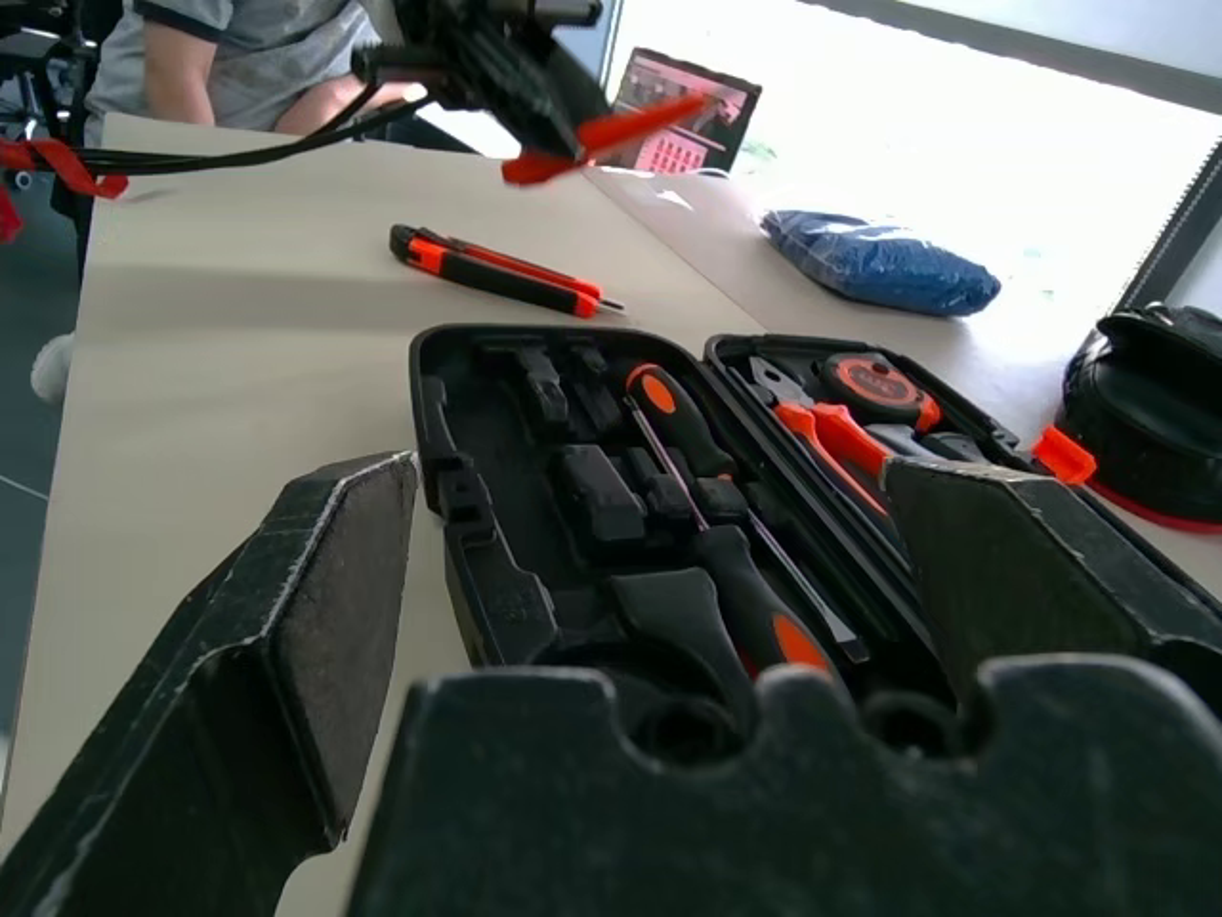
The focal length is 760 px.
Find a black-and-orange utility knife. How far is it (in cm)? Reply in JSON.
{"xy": [503, 270], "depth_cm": 44.6}
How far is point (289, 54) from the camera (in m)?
1.202
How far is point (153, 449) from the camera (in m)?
0.279
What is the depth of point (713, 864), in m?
0.042
